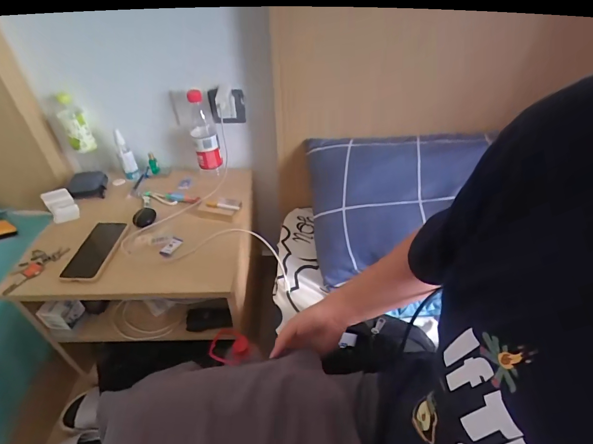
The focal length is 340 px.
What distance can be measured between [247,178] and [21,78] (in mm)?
549

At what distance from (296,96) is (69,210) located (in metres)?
0.583

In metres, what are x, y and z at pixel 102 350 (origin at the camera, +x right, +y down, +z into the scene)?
(-0.494, 0.327, 0.876)

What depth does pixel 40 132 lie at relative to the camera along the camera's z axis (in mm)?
853

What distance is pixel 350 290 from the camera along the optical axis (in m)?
0.506

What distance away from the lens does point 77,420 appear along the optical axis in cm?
86.8

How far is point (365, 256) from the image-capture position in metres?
0.690

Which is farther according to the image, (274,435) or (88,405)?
(88,405)

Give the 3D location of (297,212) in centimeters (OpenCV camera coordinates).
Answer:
(0.2, -2.6, 94.0)

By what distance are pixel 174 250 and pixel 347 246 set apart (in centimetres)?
35.7

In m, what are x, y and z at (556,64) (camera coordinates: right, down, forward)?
(0.606, -0.366, 0.803)

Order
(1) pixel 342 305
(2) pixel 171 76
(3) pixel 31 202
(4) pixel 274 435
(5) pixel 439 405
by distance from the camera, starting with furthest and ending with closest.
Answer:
1. (3) pixel 31 202
2. (2) pixel 171 76
3. (1) pixel 342 305
4. (4) pixel 274 435
5. (5) pixel 439 405

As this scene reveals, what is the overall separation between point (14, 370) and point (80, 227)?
1.186 feet

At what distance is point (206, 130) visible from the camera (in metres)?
0.847

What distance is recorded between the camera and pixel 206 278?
669mm

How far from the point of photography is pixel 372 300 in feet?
1.640

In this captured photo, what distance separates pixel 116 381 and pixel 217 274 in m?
0.522

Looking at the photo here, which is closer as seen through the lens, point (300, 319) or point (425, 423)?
point (425, 423)

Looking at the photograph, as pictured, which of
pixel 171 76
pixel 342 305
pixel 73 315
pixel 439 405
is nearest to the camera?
pixel 439 405

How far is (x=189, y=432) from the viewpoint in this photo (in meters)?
0.390

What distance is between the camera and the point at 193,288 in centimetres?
65.9

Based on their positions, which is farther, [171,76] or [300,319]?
[171,76]

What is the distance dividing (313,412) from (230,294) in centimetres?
29.9
